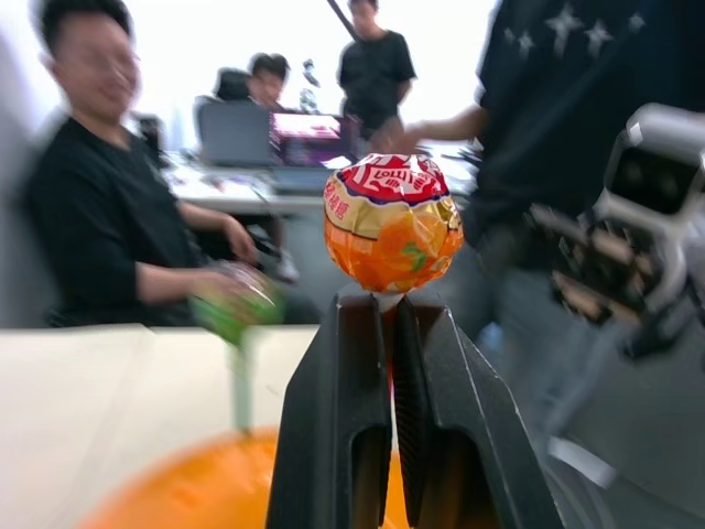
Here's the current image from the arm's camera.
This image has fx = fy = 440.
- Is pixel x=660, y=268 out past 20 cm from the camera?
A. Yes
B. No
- A. Yes
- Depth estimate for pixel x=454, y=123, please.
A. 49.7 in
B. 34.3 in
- B. 34.3 in
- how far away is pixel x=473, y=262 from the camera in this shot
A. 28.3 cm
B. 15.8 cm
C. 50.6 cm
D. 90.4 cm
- D. 90.4 cm
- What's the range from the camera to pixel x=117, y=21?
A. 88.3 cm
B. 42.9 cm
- A. 88.3 cm
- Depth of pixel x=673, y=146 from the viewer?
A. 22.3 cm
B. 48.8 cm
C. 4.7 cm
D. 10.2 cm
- A. 22.3 cm
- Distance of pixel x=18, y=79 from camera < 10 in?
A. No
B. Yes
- A. No
